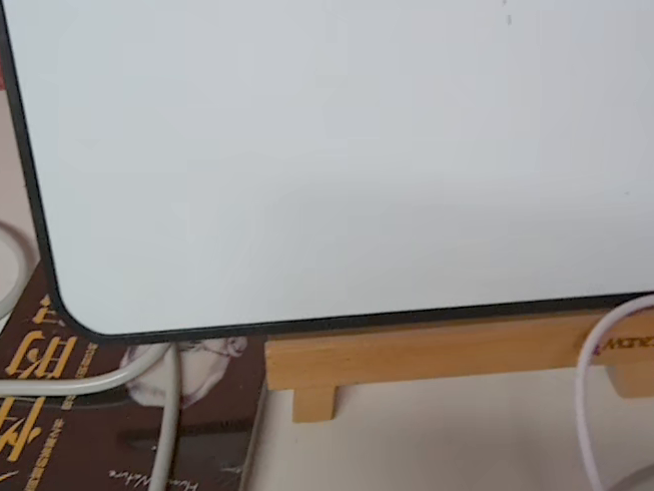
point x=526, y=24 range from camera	10 inches
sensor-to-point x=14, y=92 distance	10 inches
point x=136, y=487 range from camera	11 inches
